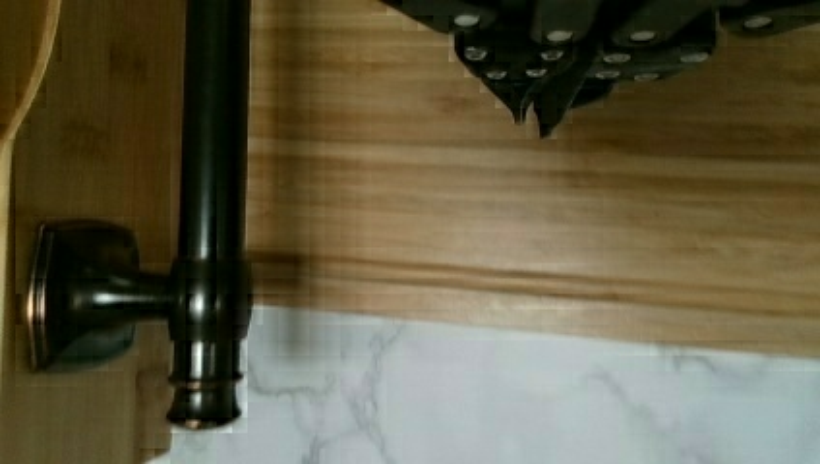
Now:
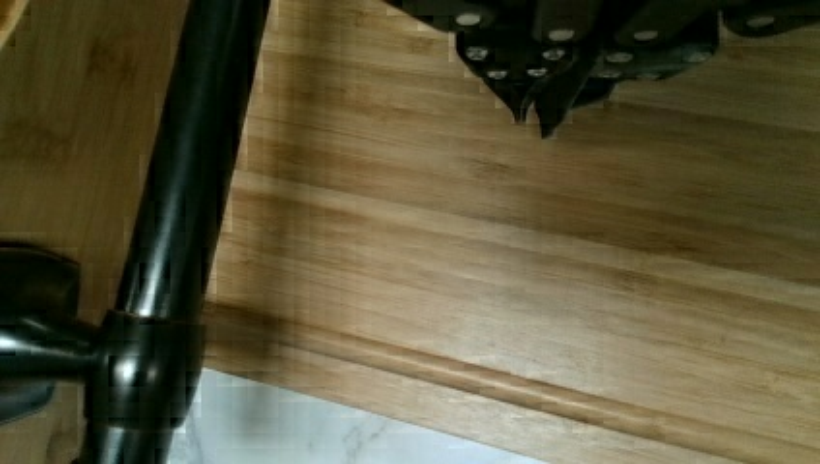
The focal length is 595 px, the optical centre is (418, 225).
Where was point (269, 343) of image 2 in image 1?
[298, 276]
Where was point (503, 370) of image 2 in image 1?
[487, 267]
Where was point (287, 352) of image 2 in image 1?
[313, 282]
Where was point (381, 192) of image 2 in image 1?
[367, 138]
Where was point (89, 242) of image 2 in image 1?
[137, 214]
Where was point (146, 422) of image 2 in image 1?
[220, 336]
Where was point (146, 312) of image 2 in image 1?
[204, 255]
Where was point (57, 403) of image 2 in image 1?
[136, 344]
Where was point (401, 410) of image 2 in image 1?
[411, 311]
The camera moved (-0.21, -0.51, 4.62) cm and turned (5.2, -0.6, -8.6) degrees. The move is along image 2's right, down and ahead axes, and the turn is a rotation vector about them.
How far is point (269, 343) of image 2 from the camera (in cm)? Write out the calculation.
In image 1: (298, 276)
Lens distortion: small
Without the rotation = (298, 276) rotated by (-5.2, 0.6, 8.6) degrees = (293, 312)
Disparity in y = 312 - 343 = -31 px
Pixels from centre = 312 - 225 = 87 px
Depth = (focal length * move down - pixels from centre * move ahead) / disparity = (595 * (-0.51) - 87 * 4.62) / (-31) = (-303.45 - 401.94) / (-31) = -705.39 / (-31) = 22.8 cm
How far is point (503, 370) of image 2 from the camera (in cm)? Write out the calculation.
In image 1: (487, 267)
Lens distortion: small
Without the rotation = (487, 267) rotated by (-5.2, 0.6, 8.6) degrees = (483, 332)
Disparity in y = 332 - 370 = -38 px
Pixels from centre = 332 - 225 = 107 px
Depth = (focal length * move down - pixels from centre * move ahead) / disparity = (595 * (-0.51) - 107 * 4.62) / (-38) = (-303.45 - 494.34) / (-38) = -797.79 / (-38) = 21.0 cm
